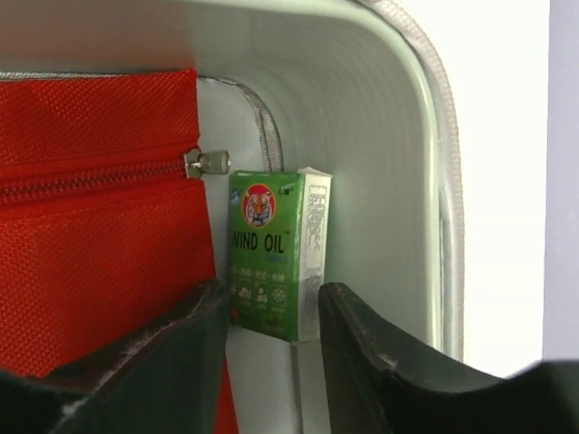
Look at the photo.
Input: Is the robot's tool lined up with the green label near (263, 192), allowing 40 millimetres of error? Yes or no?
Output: yes
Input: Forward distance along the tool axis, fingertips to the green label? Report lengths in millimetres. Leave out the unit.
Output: 22
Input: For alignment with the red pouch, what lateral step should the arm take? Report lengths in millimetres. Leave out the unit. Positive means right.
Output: -59
